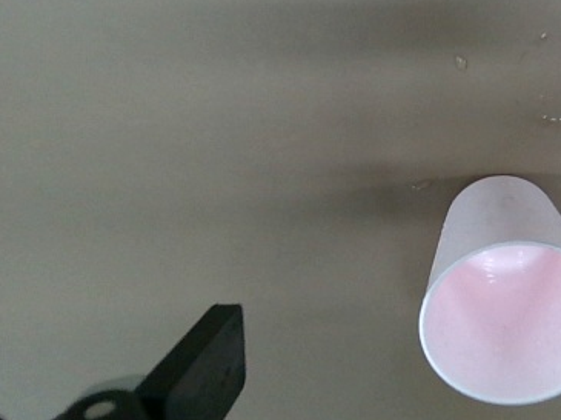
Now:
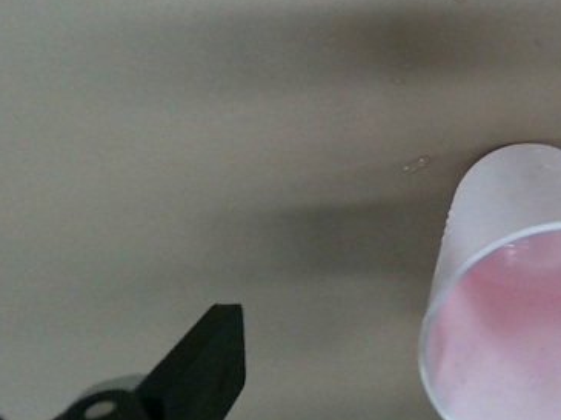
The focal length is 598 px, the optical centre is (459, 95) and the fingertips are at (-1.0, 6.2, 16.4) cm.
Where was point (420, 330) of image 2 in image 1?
[421, 307]
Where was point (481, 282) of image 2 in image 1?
[465, 276]
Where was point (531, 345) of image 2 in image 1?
[496, 323]
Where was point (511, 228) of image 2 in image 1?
[489, 241]
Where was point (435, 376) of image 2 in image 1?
[428, 338]
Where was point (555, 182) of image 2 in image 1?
[523, 210]
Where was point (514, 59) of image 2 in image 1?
[499, 112]
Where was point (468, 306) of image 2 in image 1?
[454, 292]
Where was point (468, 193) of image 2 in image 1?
[458, 211]
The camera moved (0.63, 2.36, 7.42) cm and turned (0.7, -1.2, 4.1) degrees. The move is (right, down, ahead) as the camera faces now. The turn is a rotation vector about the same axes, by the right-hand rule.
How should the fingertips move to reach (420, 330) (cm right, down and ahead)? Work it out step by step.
In image 1: (421, 307)
Lens distortion: small
Without the rotation = (421, 307) rotated by (-0.7, 1.2, -4.1) degrees = (449, 317)
Parallax in x = 449 - 420 = 29 px
Pixels from centre = 449 - 459 = -10 px
Depth = (focal length * move right - pixels from centre * move ahead) / parallax = (598 * 0.63 - (-10) * 7.42) / 29 = (376.74 - (-74.2)) / 29 = 450.94 / 29 = 15.5 cm
Right of the camera = (x - centre x) * depth / focal length = (420 - 459) * 15.5 / 598 = -1.0 cm
Down from the camera = (y - centre y) * depth / focal length = (330 - 95) * 15.5 / 598 = 6.1 cm
From the fingertips = (right, down, depth) - fingertips = (-1.0, 6.1, 15.5) - (-1.0, 6.2, 16.4) = (0.0, -0.1, -0.9) cm
Between the fingers? yes
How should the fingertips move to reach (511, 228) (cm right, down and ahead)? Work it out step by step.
In image 1: (489, 241)
Lens distortion: small
Without the rotation = (489, 241) rotated by (-0.7, 1.2, -4.1) degrees = (512, 246)
Parallax in y = 246 - 228 = 18 px
Pixels from centre = 246 - 95 = 151 px
Depth = (focal length * move down - pixels from centre * move ahead) / parallax = (598 * 2.36 - 151 * 7.42) / 18 = (1411.28 - 1120.42) / 18 = 290.86 / 18 = 16.2 cm
Right of the camera = (x - centre x) * depth / focal length = (511 - 459) * 16.2 / 598 = 1.4 cm
Down from the camera = (y - centre y) * depth / focal length = (228 - 95) * 16.2 / 598 = 3.6 cm
From the fingertips = (right, down, depth) - fingertips = (1.4, 3.6, 16.2) - (-1.0, 6.2, 16.4) = (2.4, -2.6, -0.2) cm
Between the fingers? no
